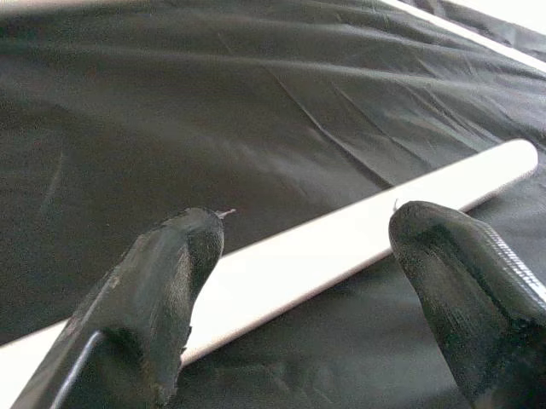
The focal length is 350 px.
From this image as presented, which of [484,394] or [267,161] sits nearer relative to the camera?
[484,394]

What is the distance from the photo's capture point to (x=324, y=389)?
0.562ft

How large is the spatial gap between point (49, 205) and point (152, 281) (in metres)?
0.22

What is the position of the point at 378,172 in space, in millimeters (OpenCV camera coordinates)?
(90, -27, 306)

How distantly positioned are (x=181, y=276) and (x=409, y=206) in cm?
6.2

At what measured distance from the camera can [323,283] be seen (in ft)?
0.61

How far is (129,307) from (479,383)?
0.07 metres

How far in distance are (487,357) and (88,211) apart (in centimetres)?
24.6

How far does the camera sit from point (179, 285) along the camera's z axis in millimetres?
71

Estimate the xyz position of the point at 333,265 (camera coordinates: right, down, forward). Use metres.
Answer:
(0.032, 0.034, 0.193)

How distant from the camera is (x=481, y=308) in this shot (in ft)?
0.21

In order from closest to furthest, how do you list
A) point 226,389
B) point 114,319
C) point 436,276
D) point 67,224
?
point 114,319 → point 436,276 → point 226,389 → point 67,224

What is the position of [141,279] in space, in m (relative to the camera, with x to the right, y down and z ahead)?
(-0.024, 0.014, 0.062)

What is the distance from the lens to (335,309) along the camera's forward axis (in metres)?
0.20

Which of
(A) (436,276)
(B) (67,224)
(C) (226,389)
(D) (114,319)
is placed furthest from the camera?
(B) (67,224)

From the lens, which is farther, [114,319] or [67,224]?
[67,224]

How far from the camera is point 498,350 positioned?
2.40 inches

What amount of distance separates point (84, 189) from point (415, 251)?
24.1cm

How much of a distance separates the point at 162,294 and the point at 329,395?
5.52 inches

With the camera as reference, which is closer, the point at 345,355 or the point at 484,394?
the point at 484,394

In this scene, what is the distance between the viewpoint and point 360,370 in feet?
0.58

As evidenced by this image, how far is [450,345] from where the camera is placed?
7.4cm

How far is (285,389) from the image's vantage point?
0.17 m
